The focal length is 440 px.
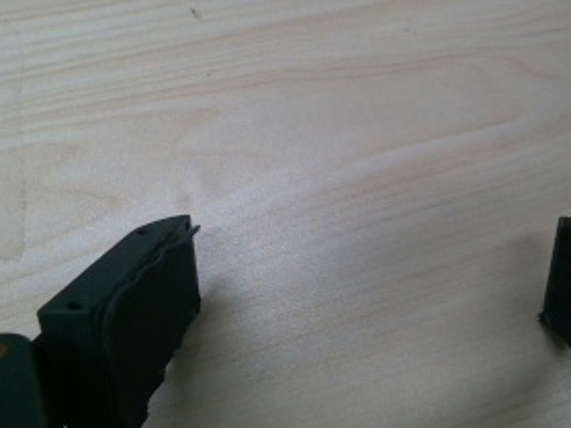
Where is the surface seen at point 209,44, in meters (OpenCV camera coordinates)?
(-0.025, -0.056, 0.150)

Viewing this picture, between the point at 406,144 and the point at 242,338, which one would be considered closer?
the point at 242,338

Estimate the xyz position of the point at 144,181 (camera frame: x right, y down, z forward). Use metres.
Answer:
(-0.038, -0.009, 0.126)

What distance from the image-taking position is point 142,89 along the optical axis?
143 mm

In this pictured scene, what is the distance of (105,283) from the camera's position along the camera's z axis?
0.069 m

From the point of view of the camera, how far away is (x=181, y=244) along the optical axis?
0.281ft

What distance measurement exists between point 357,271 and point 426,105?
0.057 metres

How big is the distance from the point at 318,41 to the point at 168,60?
0.049 meters

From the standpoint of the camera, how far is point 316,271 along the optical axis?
10.9cm

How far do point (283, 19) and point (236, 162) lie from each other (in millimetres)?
60

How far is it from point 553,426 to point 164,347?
0.080 metres

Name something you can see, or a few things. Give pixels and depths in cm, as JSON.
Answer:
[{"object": "worktop", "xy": [363, 130], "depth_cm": 12.8}]

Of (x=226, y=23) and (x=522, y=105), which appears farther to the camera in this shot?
(x=226, y=23)

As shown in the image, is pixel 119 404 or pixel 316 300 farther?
pixel 316 300

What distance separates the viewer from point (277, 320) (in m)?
0.105

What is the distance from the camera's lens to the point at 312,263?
0.111m

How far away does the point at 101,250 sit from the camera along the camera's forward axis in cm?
11.7

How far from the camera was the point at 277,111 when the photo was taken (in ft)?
0.439
